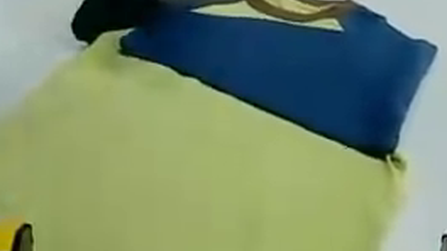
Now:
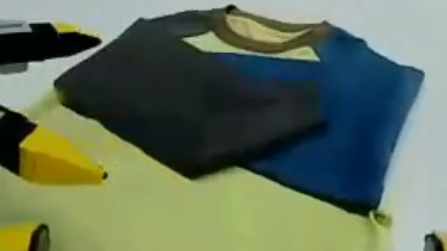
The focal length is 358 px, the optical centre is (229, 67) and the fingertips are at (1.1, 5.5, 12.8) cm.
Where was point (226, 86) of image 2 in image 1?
[255, 45]
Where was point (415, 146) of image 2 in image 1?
[427, 108]
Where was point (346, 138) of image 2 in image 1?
[365, 95]
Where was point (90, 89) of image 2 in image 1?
[125, 44]
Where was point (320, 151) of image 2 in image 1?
[341, 104]
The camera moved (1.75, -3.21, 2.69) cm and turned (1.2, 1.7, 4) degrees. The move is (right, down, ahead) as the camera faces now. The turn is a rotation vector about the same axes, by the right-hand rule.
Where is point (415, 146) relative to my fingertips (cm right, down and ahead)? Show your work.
Same point in image 1: (427, 108)
Lens distortion: too large to triangulate
Estimated depth ≈ 24.5 cm
Right of the camera ≈ 14.4 cm
Down from the camera ≈ 6.1 cm
From the fingertips = (right, down, depth) − fingertips = (14.4, 6.1, 24.5) − (1.1, 5.5, 12.8) = (13.3, 0.6, 11.7) cm
Would closing now pinch that exact spot? no
